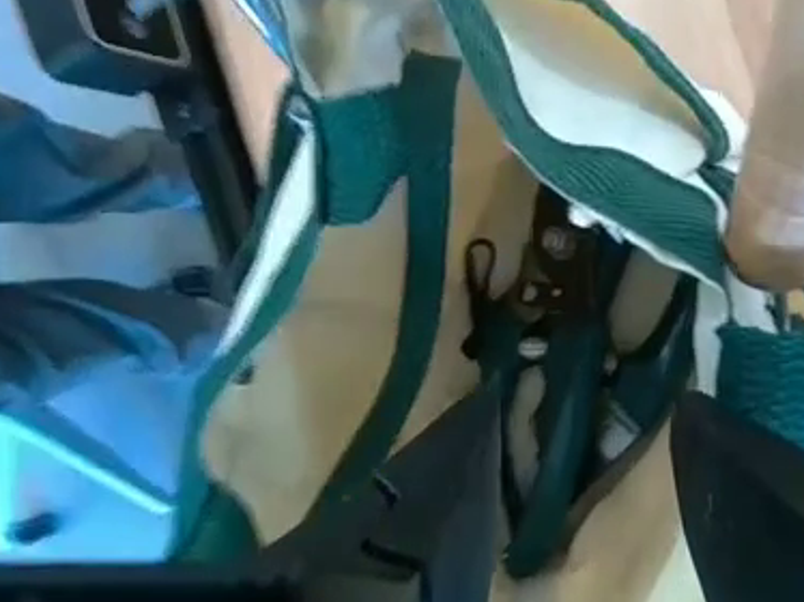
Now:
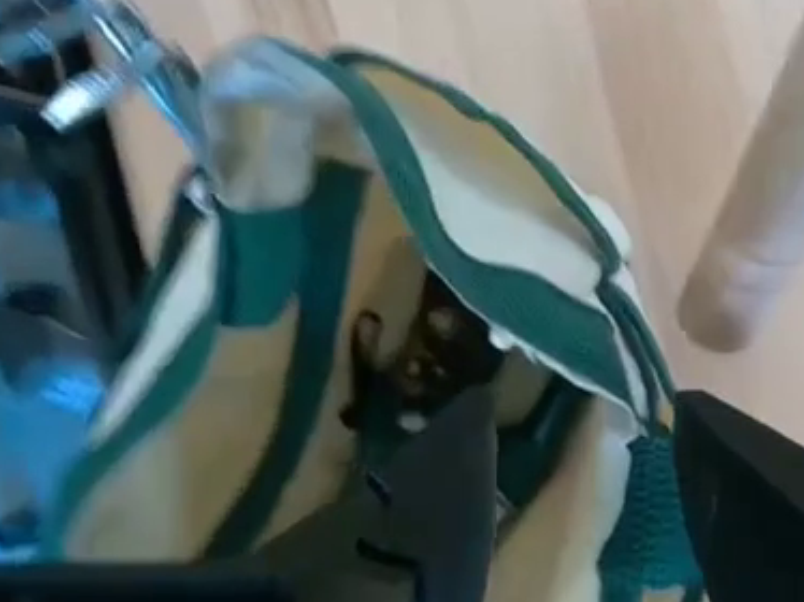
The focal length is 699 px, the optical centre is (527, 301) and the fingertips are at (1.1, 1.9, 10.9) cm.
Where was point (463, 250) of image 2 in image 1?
[548, 132]
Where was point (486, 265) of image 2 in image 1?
[574, 147]
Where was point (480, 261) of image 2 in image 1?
[567, 143]
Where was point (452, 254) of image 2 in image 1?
[536, 137]
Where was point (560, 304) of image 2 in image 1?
[656, 183]
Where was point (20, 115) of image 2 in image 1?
[151, 78]
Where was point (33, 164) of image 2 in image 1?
[166, 129]
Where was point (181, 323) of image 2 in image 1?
[290, 231]
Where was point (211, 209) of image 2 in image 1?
[307, 118]
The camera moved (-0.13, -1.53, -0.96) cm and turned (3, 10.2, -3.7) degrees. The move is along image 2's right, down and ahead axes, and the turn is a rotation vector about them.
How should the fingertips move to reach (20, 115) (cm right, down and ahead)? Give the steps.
Same point in image 1: (151, 78)
Lens distortion: small
Without the rotation = (151, 78) rotated by (-3, -10.2, 3.7) degrees = (-3, 63)
Parallax in y = 63 - 115 = -52 px
Pixels from centre = 63 - 301 = -238 px
Depth = (focal length * move down - pixels from centre * move ahead) / parallax = (699 * (-1.53) - (-238) * (-0.96)) / (-52) = (-1069.47 - 228.48) / (-52) = -1297.95 / (-52) = 25.0 cm
Right of the camera: about -18.4 cm
Down from the camera: about -6.7 cm
Offset = (right, down, depth) - fingertips = (-18.4, -6.7, 25.0) - (1.1, 1.9, 10.9) = (-19.5, -8.6, 14.1) cm
Between the fingers? no
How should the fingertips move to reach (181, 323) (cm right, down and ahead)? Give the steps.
Same point in image 1: (290, 231)
Lens distortion: small
Without the rotation = (290, 231) rotated by (-3, -10.2, 3.7) degrees = (147, 243)
Parallax in y = 243 - 323 = -80 px
Pixels from centre = 243 - 301 = -58 px
Depth = (focal length * move down - pixels from centre * move ahead) / parallax = (699 * (-1.53) - (-58) * (-0.96)) / (-80) = (-1069.47 - 55.68) / (-80) = -1125.15 / (-80) = 14.1 cm
Right of the camera = (x - centre x) * depth / focal length = (181 - 527) * 14.1 / 699 = -7.0 cm
Down from the camera = (y - centre y) * depth / focal length = (323 - 301) * 14.1 / 699 = 0.4 cm
Offset = (right, down, depth) - fingertips = (-7.0, 0.4, 14.1) - (1.1, 1.9, 10.9) = (-8.1, -1.5, 3.2) cm
Between the fingers? no
